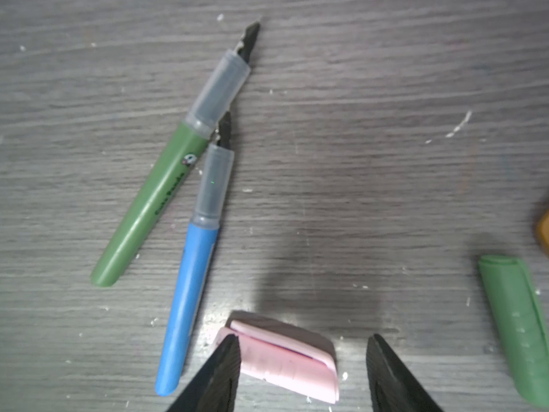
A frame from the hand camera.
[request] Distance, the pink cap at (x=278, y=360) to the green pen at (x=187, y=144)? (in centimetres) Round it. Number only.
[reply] 9
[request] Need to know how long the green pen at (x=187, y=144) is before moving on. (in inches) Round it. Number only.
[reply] 5
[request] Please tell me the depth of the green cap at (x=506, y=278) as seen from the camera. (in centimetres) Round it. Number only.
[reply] 9
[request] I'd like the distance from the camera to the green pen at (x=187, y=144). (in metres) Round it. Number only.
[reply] 0.09
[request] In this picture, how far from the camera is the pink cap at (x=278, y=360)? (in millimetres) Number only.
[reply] 104
